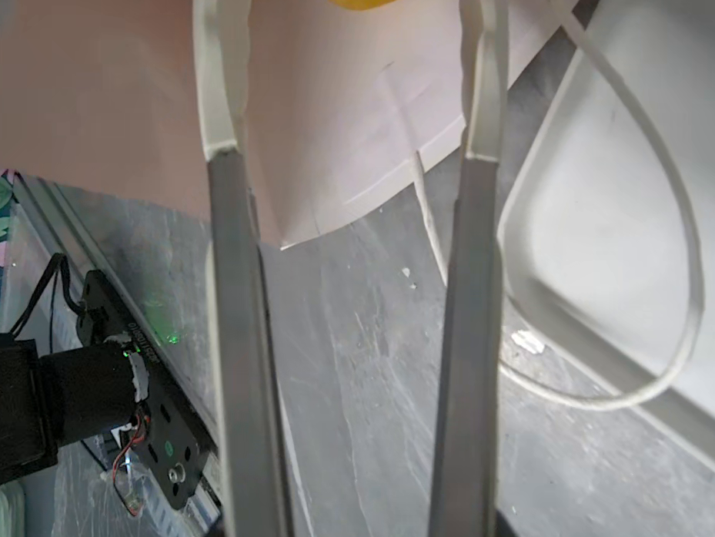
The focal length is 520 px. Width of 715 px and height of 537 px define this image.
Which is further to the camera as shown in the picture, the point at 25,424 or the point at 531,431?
the point at 25,424

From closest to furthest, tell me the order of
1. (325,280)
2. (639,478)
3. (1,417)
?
(639,478)
(325,280)
(1,417)

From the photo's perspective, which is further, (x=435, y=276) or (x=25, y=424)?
(x=25, y=424)

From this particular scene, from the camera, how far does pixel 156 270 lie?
1.303ft

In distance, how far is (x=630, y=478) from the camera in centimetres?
18.8

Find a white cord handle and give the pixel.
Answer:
[697, 273]

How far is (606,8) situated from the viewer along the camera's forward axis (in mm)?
166

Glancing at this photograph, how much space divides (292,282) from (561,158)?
0.161 m

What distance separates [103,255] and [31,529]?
15.22 inches

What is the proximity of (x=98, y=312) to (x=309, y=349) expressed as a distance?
247 millimetres

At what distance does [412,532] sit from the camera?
0.257 meters

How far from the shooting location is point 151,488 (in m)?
0.421

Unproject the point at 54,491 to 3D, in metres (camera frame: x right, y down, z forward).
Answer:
(-0.321, 0.220, 0.560)

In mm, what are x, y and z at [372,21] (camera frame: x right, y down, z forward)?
(6, -95, 207)

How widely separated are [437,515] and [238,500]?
29 mm

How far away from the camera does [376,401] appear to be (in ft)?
0.863

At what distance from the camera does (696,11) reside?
15.4 cm

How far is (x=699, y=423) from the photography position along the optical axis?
167 mm
